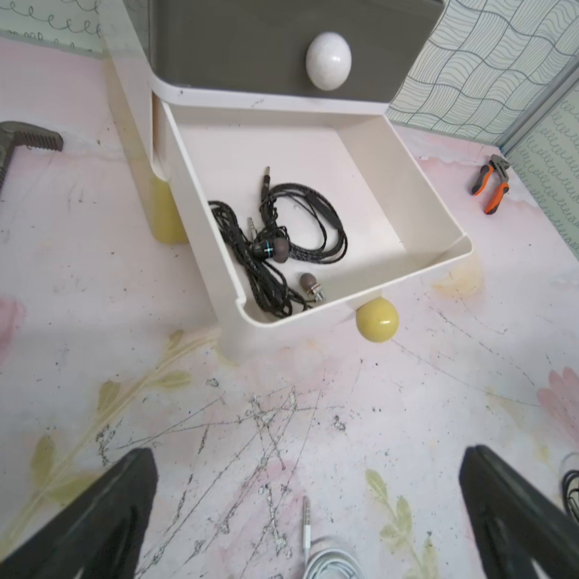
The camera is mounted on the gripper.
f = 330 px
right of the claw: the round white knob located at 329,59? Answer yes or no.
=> Yes.
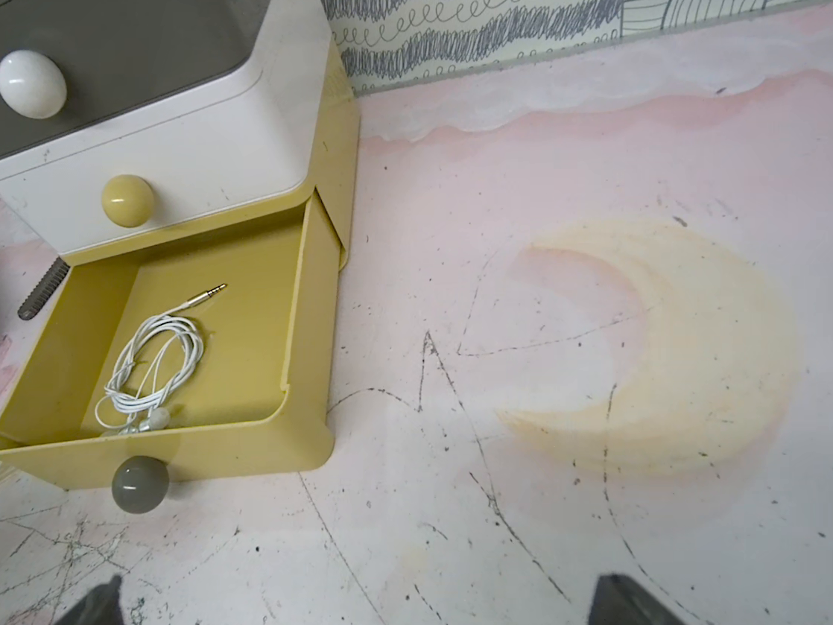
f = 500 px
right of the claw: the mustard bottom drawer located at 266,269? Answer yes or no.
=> No.
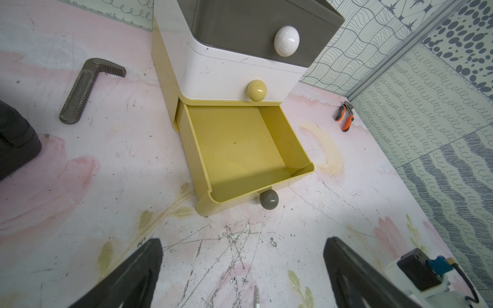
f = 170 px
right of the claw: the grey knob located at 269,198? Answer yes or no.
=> Yes.
